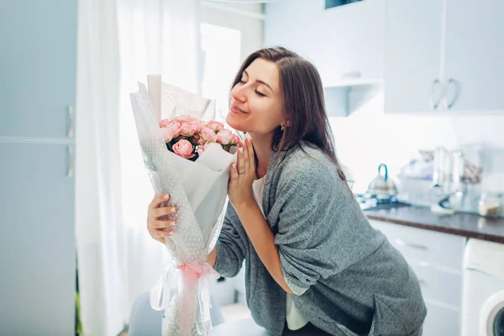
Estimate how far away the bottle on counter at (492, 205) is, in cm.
253.3
